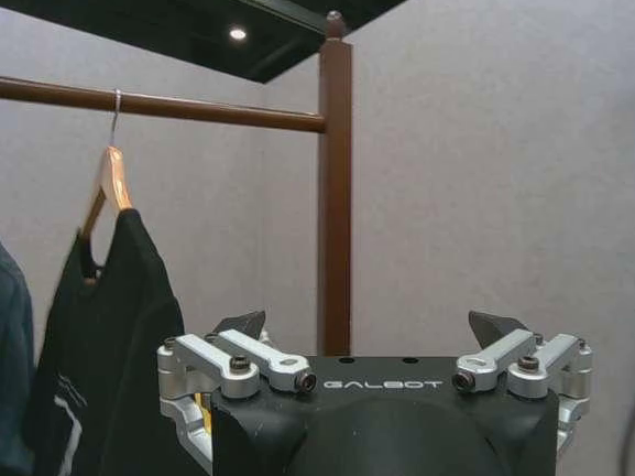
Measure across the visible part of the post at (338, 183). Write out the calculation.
True span: about 3.9 cm
Edges: (318, 183), (350, 184)
Span in the image = sqrt((350 - 318)^2 + (184 - 183)^2) = 32 px
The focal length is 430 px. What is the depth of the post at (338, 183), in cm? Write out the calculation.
Depth = focal length * true span / span in the image = 430 * 3.9 / 32 = 52.4 cm
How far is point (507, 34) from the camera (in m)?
1.179
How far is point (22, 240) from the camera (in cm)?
157.9
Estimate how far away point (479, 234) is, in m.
1.208
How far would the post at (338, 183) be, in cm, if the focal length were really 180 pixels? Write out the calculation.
Depth = focal length * true span / span in the image = 180 * 3.9 / 32 = 21.9 cm
